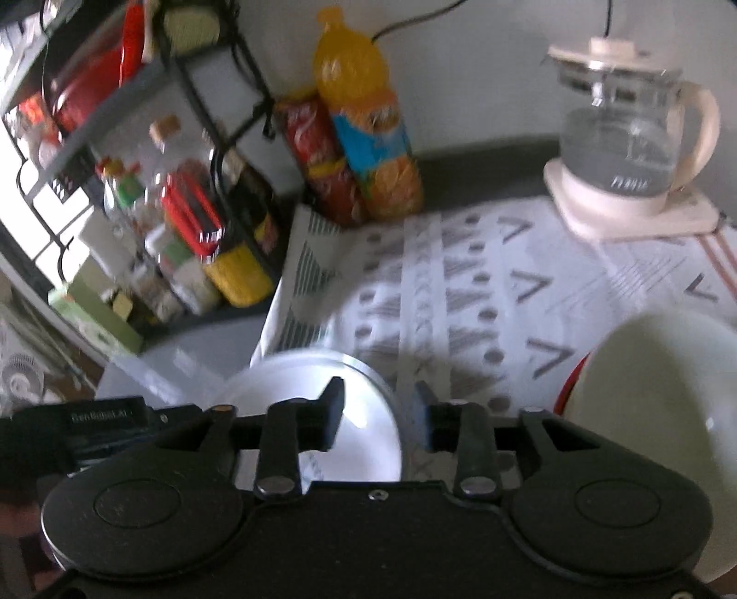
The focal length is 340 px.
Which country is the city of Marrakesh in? Marrakesh is in Morocco.
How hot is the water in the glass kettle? I can't tell the water's temperature from a photo.
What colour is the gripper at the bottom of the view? The gripper is black.
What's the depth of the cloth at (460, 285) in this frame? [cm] 34.7 cm.
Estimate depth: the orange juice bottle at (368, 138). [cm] 35.8 cm.
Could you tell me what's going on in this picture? A black gripper is held over a kitchen counter with a patterned cloth, dishes, a glass kettle, drinks and a rack full of bottles and jars.
